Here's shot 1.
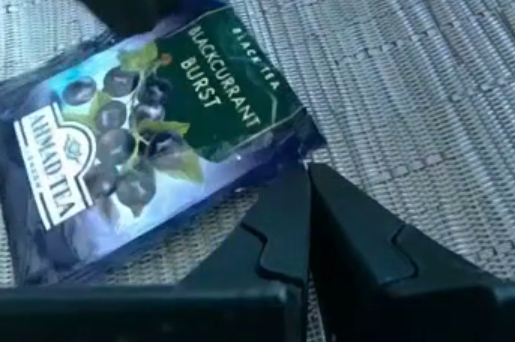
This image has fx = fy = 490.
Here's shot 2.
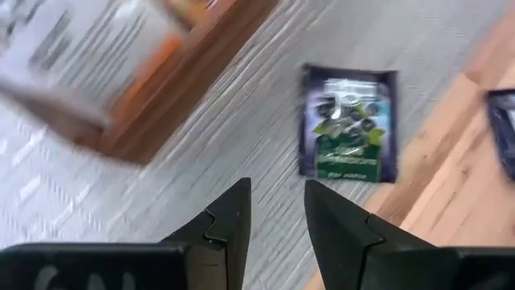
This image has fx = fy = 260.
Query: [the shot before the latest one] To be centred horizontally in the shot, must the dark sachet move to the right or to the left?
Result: right
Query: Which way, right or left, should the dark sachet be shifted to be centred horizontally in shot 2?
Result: left
